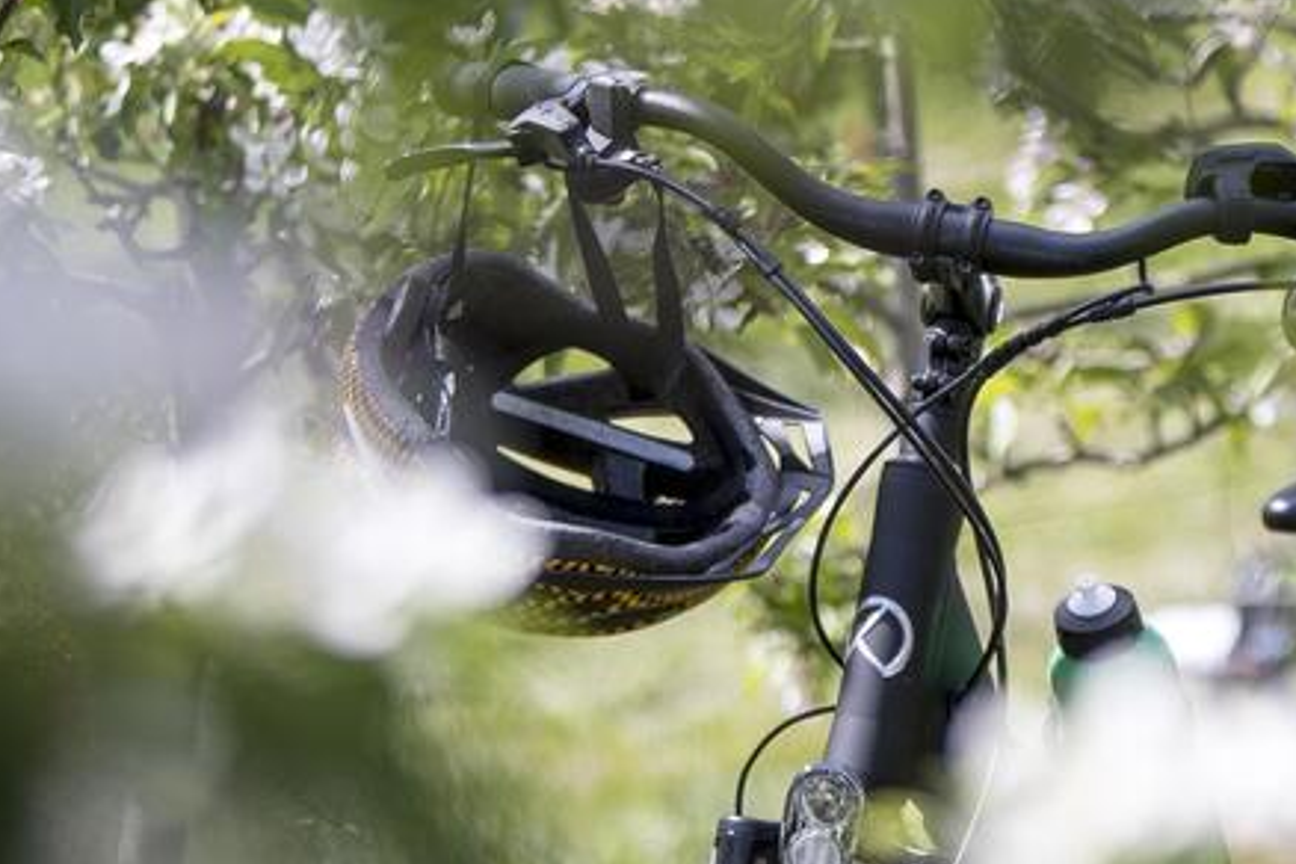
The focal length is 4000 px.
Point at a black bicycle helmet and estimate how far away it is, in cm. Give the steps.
Position in the image: (587, 439)
Endpoints: (368, 315), (782, 545)
Size in pixels = √((782 - 368)² + (545 - 315)²) = 474 px
True size ≈ 28.9 cm
Distance from the camera = focal length · true size / size in pixels = 4000 · 28.9 / 474 = 243.9 cm
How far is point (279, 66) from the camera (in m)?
3.061
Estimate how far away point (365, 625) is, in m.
1.199
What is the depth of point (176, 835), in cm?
118.4
